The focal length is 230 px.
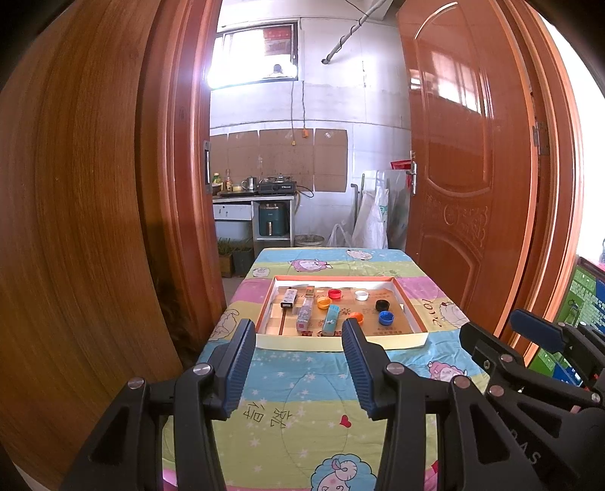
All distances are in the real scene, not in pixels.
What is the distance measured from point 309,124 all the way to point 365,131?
0.580m

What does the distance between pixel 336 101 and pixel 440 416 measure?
2.576 m

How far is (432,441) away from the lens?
187mm

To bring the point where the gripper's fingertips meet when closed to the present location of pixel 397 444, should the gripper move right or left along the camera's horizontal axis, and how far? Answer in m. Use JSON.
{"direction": "right", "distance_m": 0.025}

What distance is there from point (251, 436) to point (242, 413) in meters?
0.038

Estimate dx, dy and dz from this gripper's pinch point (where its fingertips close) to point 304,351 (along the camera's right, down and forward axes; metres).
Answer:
(0.006, 0.111, 0.238)

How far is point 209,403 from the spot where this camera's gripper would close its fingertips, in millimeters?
75

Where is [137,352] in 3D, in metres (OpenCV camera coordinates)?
(-0.195, 0.106, 0.213)

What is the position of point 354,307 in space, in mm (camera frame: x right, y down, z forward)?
(114, 92, 476)

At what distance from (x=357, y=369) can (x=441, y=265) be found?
1.036 m

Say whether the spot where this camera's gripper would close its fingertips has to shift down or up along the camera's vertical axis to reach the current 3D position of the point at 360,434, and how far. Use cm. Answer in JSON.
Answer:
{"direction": "down", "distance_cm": 17.2}

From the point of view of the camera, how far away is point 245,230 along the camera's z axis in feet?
7.182

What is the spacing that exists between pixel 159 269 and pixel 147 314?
106 mm

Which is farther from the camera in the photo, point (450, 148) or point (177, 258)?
point (450, 148)

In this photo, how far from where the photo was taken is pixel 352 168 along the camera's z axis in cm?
219.5

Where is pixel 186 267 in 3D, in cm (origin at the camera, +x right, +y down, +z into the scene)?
(-18.5, 0.5, 34.4)

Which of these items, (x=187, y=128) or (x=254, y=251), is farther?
(x=254, y=251)

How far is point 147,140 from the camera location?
0.249 m

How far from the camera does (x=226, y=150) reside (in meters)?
2.153

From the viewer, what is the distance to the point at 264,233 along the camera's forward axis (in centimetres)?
204.7

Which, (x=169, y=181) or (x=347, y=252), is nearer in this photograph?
(x=169, y=181)

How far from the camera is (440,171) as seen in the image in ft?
2.815

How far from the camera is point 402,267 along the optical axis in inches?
27.64

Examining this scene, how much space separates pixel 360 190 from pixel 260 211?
103.6 centimetres

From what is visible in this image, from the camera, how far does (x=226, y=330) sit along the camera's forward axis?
41.0cm

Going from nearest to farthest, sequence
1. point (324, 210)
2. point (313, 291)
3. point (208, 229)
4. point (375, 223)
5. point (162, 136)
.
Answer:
point (162, 136) → point (208, 229) → point (313, 291) → point (375, 223) → point (324, 210)

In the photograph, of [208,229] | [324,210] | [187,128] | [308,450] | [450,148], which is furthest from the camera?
[324,210]
